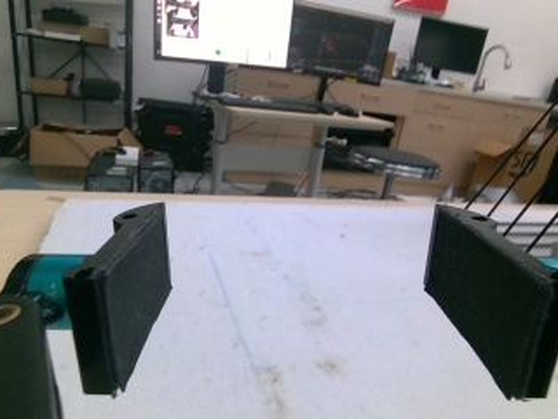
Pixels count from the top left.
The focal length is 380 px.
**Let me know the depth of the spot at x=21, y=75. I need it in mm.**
2655 millimeters

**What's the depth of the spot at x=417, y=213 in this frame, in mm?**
509 millimeters

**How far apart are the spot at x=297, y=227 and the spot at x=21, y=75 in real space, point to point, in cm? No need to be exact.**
311 centimeters

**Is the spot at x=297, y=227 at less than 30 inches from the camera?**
yes

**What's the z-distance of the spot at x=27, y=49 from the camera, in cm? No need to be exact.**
265 centimeters

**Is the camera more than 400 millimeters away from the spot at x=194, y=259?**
no

